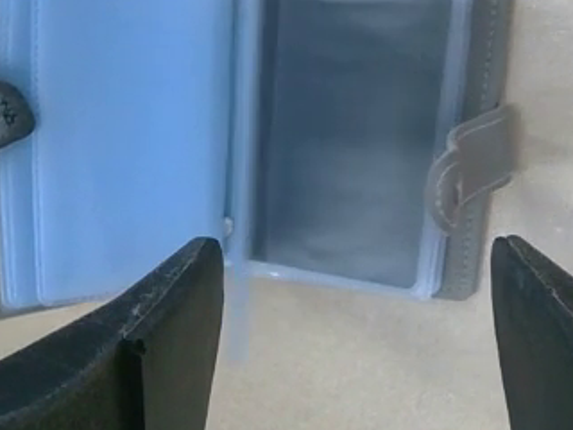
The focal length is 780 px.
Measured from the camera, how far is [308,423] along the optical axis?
285 mm

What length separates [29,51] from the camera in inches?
7.38

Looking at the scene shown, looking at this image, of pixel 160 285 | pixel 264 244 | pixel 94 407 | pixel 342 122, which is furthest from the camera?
pixel 264 244

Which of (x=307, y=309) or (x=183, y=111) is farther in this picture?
(x=307, y=309)

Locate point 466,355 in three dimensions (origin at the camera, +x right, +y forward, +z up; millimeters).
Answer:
(57, 242, -44)

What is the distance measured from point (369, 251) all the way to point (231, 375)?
0.289 feet

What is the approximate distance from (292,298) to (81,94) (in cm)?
11.5

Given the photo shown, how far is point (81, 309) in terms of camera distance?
347mm

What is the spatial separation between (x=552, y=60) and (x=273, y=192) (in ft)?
0.313

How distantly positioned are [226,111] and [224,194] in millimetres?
23

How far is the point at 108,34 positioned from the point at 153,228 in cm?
5.1

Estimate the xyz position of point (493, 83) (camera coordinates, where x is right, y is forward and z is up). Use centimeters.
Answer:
(5.9, 21.7, 3.8)

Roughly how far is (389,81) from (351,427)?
12.3 centimetres

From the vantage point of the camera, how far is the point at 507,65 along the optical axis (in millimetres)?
214

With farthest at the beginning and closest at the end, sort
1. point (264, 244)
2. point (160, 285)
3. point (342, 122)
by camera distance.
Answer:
point (264, 244) > point (342, 122) > point (160, 285)

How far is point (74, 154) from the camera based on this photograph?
0.650 feet

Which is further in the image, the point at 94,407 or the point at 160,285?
the point at 160,285

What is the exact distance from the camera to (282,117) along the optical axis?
0.800 feet

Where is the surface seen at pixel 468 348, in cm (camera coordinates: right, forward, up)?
(5.7, 24.1, -4.1)

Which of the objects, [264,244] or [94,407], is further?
[264,244]

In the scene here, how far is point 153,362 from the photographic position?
101mm

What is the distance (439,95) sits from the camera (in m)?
0.225

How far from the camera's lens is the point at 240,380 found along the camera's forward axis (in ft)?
0.988
